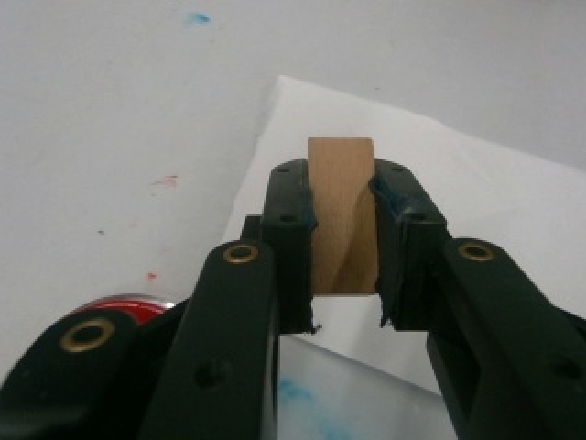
greater camera distance (the upright wooden block at (x=343, y=211), the white paper sheet at (x=495, y=211)) - The white paper sheet.
closest between the spot at pixel (x=356, y=308) and the spot at pixel (x=10, y=169) - The spot at pixel (x=356, y=308).
far object the spot at pixel (x=515, y=154) vs the spot at pixel (x=480, y=391) - The spot at pixel (x=515, y=154).
measured distance the spot at pixel (x=15, y=358) to the upright wooden block at (x=343, y=211) - 148 mm.
the spot at pixel (x=15, y=358) camera range - 162 mm.
the spot at pixel (x=570, y=105) distance from viewpoint - 172 mm.
the spot at pixel (x=480, y=88) depth - 180 mm.
